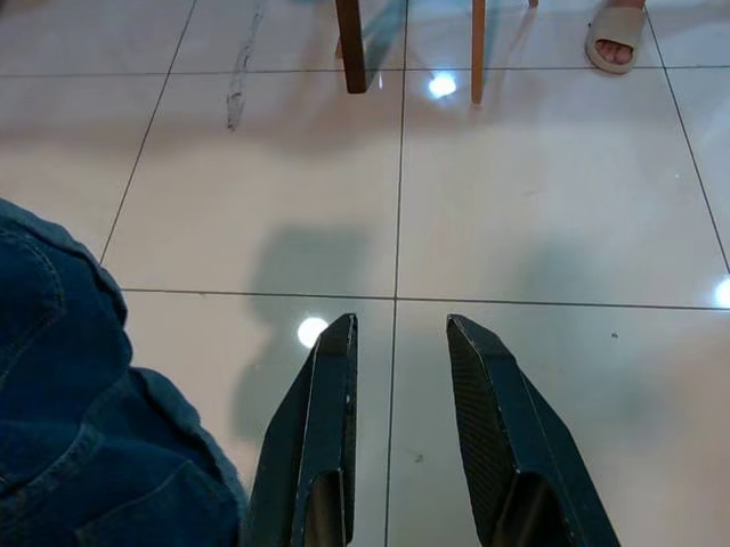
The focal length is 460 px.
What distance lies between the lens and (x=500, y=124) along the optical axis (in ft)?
3.11

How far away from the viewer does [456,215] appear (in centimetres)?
87.0

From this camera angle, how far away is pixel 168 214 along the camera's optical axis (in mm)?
919

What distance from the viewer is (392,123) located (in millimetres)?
972

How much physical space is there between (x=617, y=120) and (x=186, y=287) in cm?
90.3

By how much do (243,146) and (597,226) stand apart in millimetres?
713

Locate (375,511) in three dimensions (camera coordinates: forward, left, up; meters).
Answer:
(0.673, -0.017, -0.354)

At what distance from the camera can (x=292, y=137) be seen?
976 mm

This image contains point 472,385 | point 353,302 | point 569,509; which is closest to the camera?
point 569,509

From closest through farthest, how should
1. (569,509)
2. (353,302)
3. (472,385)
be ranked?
(569,509) < (472,385) < (353,302)

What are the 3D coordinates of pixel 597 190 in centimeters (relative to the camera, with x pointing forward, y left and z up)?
(87.0, -43.7, 14.4)

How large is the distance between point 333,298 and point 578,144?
0.57 metres

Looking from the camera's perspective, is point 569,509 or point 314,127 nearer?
point 569,509

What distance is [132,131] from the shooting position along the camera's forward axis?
102.0 centimetres

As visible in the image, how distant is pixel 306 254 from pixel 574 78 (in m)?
0.69

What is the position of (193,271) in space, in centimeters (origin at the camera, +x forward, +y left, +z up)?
(86.4, 31.8, -0.8)

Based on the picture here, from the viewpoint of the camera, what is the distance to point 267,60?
1085mm

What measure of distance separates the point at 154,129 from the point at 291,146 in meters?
0.32

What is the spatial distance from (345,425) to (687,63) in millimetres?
1224

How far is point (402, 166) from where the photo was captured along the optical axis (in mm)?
923

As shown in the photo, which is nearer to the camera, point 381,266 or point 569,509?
point 569,509

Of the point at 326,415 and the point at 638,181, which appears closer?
the point at 326,415

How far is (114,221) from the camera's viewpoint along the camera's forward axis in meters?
0.92
